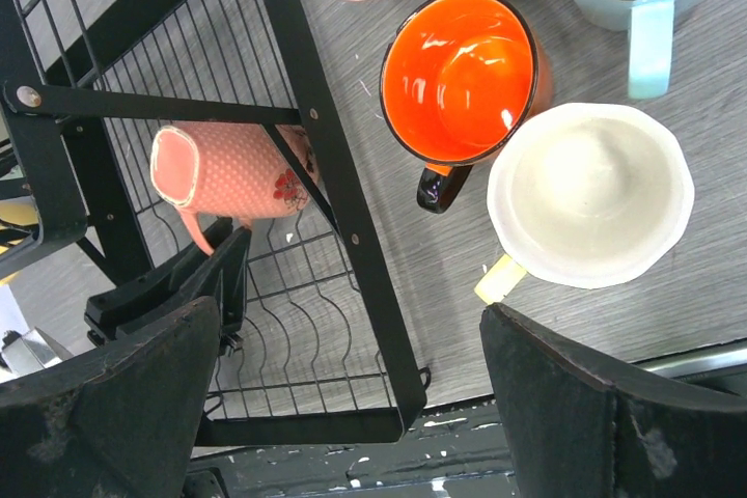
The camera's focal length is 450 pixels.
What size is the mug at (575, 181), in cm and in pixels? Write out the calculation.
Actual span ~ 8.2 cm
Opposite edges: (565, 104), (591, 288)
Apparent span = sqrt((591 - 565)**2 + (288 - 104)**2) = 186 px
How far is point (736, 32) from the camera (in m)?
0.242
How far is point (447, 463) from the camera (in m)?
0.396
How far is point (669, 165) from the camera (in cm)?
17.7
